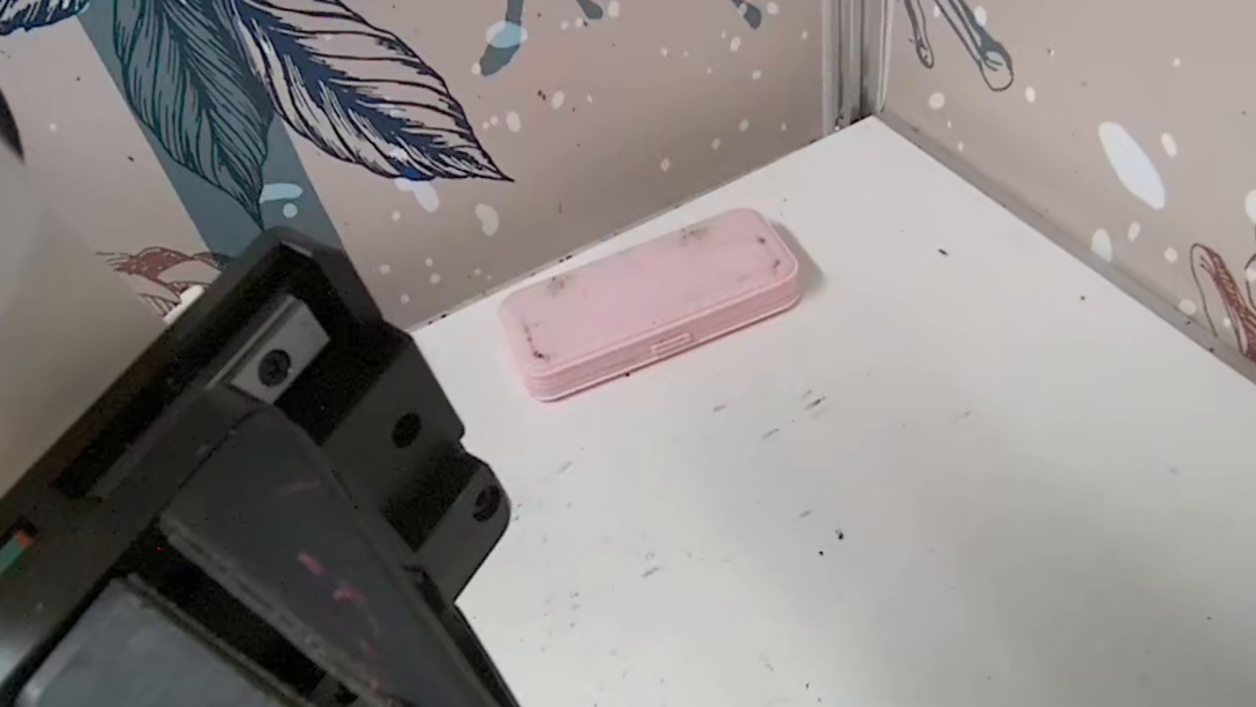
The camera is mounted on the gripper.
Question: depth from camera for the pink case near (695, 282)
A. 0.33 metres
B. 0.63 metres
C. 1.19 metres
D. 0.18 metres
Answer: B. 0.63 metres

